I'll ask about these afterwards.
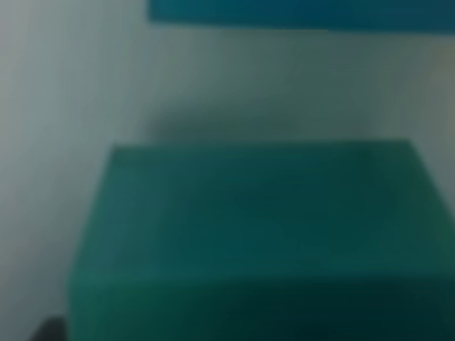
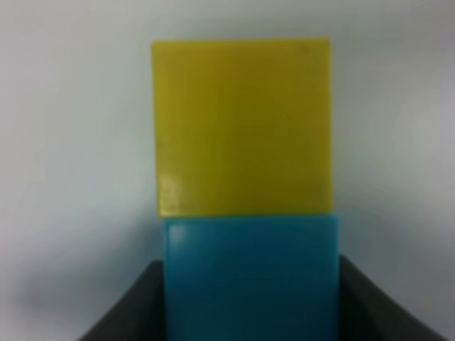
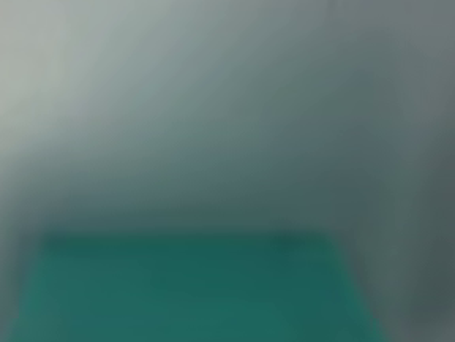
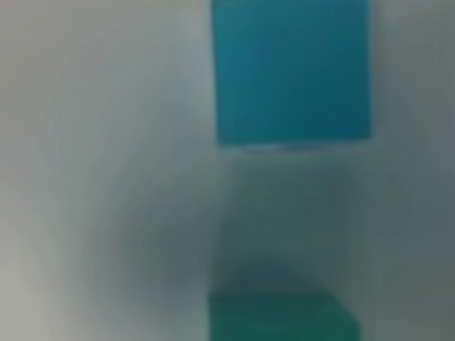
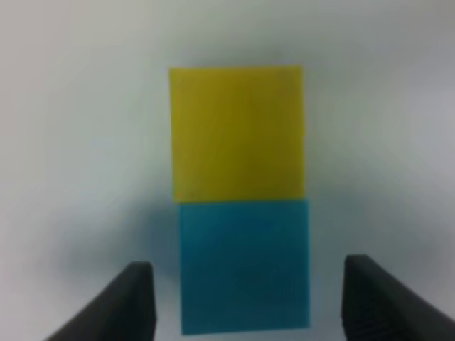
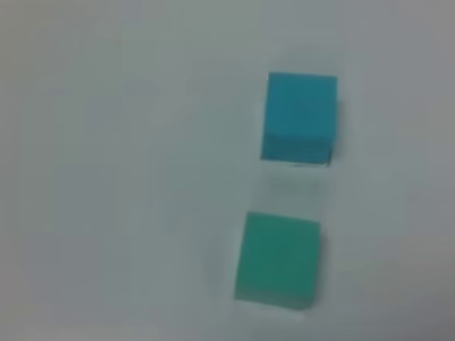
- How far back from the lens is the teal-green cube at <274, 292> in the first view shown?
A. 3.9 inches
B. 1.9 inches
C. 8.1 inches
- A
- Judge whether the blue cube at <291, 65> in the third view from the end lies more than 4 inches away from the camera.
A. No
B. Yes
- B
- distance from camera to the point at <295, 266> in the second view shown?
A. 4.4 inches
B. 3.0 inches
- A
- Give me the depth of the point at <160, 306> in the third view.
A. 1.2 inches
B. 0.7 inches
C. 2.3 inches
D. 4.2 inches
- D
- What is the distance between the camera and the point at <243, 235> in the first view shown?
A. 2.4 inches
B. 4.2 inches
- B
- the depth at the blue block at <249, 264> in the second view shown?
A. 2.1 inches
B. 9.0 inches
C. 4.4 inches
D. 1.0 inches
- C
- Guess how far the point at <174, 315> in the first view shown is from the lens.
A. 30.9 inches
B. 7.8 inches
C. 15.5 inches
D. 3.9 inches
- D
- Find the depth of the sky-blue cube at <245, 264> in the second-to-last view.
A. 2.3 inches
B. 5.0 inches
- B
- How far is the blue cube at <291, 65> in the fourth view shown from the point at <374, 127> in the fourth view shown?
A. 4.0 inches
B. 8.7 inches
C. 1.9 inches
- C
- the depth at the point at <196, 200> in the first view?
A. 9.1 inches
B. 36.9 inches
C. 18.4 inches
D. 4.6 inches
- D
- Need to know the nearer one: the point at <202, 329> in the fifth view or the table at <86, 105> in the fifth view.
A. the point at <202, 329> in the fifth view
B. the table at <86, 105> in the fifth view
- A
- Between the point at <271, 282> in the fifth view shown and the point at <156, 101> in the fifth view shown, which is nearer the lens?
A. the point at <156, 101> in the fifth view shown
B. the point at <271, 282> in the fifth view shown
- B
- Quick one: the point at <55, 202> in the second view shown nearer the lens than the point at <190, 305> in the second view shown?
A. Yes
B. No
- B
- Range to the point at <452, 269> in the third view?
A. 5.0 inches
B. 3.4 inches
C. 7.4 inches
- A
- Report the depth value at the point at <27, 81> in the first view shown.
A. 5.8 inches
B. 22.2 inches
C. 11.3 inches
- A
